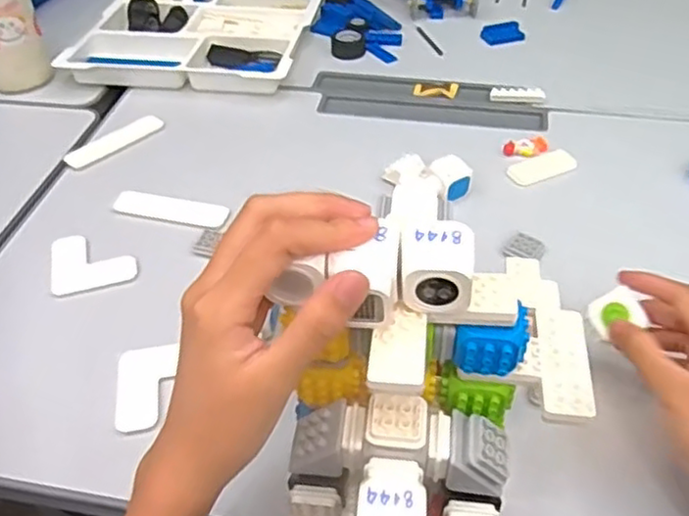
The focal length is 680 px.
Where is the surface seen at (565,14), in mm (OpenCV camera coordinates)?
(299, -329, 915)

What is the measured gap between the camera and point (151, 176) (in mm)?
656

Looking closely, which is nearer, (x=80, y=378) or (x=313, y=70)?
(x=80, y=378)

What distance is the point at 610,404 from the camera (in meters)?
0.48

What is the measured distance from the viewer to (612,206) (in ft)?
2.02

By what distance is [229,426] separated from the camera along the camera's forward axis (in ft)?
0.95

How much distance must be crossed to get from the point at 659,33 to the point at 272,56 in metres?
0.49

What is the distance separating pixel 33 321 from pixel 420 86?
1.599ft

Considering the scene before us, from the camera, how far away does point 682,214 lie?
0.60 m

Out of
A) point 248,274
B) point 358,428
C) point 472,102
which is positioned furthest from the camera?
point 472,102

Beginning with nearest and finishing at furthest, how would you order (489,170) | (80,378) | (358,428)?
(358,428)
(80,378)
(489,170)

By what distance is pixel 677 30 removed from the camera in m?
0.87

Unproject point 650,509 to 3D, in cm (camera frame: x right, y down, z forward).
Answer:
(18.9, 15.6, 42.7)

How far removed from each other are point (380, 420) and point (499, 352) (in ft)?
0.21

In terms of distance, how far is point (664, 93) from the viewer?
2.488 ft

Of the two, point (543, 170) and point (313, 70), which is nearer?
point (543, 170)

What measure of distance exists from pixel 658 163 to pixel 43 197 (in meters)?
0.58

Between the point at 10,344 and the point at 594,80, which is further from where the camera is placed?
the point at 594,80

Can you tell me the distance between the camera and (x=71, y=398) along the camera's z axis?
1.657ft

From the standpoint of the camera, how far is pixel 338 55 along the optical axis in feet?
2.73

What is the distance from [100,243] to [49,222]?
0.06m

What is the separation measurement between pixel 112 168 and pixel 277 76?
0.21 meters

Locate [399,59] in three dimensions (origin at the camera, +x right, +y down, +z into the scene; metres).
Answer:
(0.067, -0.242, 0.825)
